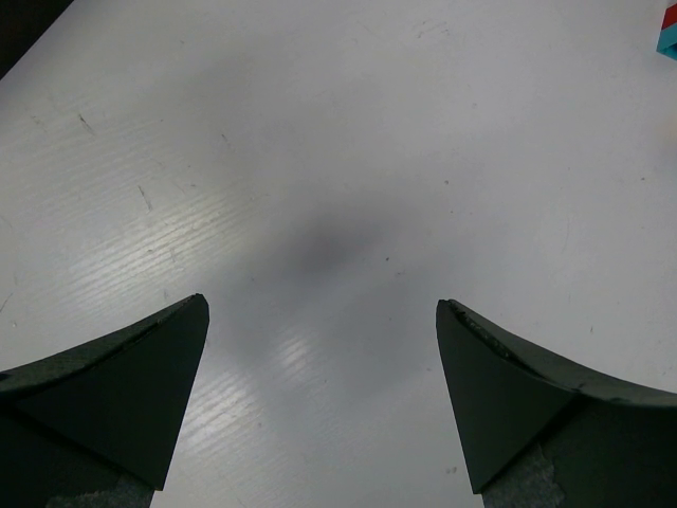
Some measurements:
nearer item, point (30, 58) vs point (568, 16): point (30, 58)
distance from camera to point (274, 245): 28.6 cm
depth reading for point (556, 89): 33.1 cm
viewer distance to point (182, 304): 13.4 cm
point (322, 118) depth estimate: 29.1 cm
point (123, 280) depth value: 26.6 cm
